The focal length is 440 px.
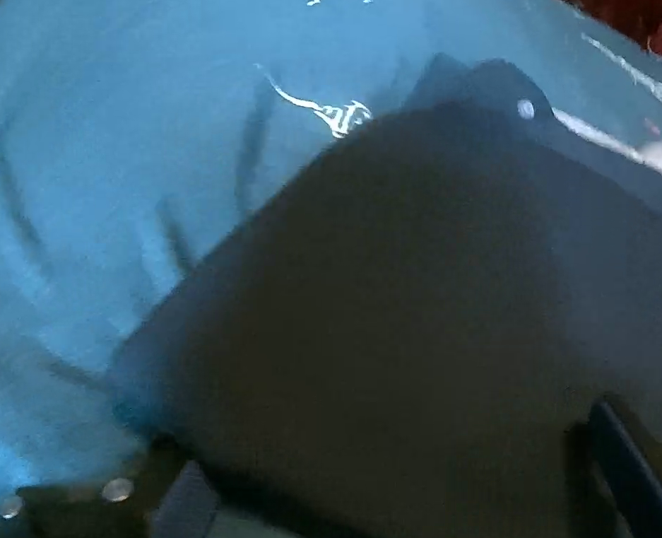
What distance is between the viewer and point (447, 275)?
0.13 m

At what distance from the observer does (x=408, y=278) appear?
5.06 inches

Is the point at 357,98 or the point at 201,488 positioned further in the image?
the point at 357,98

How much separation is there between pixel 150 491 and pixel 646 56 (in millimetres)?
1189

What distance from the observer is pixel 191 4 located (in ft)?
0.73

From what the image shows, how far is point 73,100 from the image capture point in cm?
15.4

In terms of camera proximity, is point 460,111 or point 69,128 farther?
point 460,111

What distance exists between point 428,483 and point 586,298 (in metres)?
0.10

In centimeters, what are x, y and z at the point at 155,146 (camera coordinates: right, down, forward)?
(-6.8, -4.5, 15.0)

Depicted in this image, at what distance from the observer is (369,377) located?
0.346ft

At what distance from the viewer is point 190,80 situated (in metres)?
0.18

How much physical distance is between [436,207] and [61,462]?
5.58 inches

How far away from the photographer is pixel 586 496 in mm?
89

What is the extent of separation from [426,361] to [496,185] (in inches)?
3.66

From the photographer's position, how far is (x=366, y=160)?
158mm

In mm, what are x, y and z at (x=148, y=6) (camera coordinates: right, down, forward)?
(-119, -156, 212)

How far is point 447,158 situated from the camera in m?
0.17

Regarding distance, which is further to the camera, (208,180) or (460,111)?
(460,111)

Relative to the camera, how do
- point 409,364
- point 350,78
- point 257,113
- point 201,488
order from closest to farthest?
1. point 201,488
2. point 409,364
3. point 257,113
4. point 350,78

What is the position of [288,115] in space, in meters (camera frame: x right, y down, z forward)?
(-0.020, -0.067, 0.183)

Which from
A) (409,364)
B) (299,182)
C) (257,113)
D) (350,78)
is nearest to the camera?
(409,364)

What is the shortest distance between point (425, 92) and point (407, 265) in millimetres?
144

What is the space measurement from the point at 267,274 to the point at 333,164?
0.05 metres
